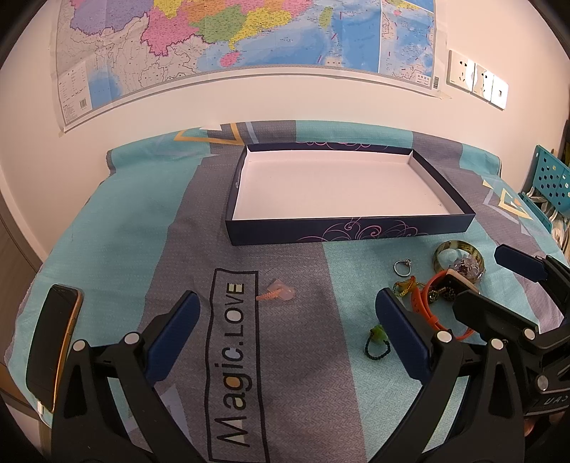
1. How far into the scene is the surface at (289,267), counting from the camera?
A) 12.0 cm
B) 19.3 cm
B
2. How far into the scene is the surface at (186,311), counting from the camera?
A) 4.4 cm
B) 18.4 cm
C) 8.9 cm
C
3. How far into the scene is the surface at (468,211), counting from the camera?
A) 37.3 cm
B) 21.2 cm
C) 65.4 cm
B
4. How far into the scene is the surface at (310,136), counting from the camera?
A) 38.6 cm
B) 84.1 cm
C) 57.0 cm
A
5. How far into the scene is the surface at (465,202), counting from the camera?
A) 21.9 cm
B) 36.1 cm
A
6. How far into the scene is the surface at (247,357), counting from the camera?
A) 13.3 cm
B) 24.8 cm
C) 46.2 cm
A
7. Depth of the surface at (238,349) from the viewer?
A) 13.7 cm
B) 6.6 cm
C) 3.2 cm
A
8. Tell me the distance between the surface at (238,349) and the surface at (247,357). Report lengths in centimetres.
0.9 cm
